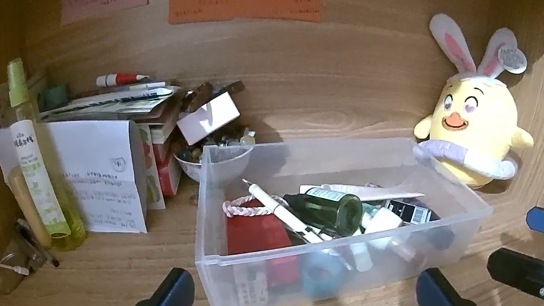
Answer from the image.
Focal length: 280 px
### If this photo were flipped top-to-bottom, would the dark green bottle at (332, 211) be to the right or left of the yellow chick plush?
Left.

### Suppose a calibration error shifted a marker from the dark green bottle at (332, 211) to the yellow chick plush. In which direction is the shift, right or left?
Right.

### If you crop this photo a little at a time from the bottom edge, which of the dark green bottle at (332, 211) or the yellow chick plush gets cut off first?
The dark green bottle.

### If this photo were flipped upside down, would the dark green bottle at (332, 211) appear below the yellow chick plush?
No.

